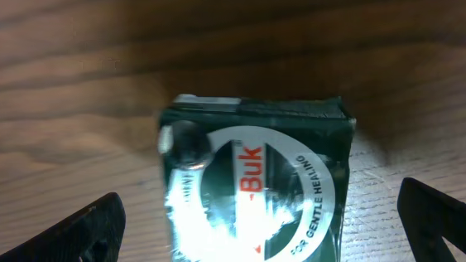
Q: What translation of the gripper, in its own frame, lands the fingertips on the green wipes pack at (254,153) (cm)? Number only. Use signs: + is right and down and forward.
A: [0.1, -2.5, -0.2]
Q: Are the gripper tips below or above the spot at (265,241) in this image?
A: above
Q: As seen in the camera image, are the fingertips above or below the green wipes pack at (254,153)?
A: below
